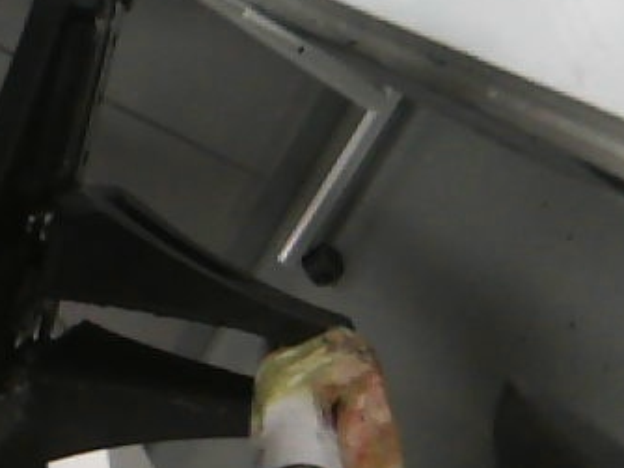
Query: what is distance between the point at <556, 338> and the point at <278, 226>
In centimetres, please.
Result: Around 49.9 centimetres.
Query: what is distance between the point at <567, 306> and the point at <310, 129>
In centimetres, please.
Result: Around 47.9 centimetres.
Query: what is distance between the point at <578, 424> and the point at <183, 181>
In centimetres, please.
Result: Around 125.2 centimetres.
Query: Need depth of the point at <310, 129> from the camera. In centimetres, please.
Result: Around 141.7 centimetres.
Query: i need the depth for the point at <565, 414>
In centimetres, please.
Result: Around 10.1 centimetres.
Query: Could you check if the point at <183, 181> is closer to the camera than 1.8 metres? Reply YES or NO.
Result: YES.
